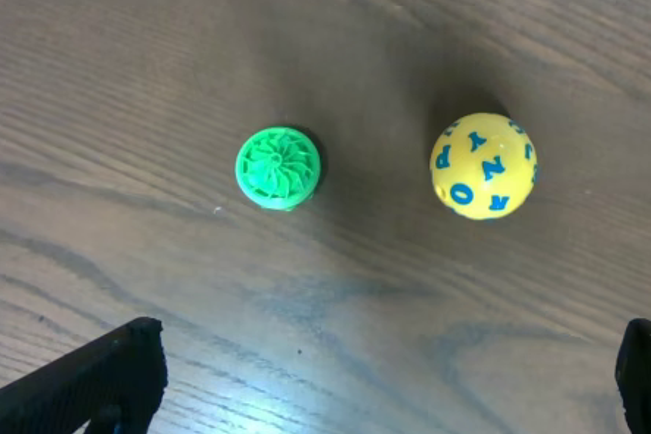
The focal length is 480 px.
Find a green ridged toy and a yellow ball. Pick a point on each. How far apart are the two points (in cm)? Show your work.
Green ridged toy: pixel (279, 169), depth ≈ 29.0 cm
Yellow ball: pixel (484, 159), depth ≈ 26.6 cm
Difference across the image ≈ 12.0 cm
Depth difference = 29.0 - 26.6 = 2.4 cm
Straight-line distance = √(difference across the image² + depth difference²) = √(12.0² + 2.4²) = 12.2 cm
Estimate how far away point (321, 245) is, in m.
0.310
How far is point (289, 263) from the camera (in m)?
0.306
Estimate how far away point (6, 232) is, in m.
0.294
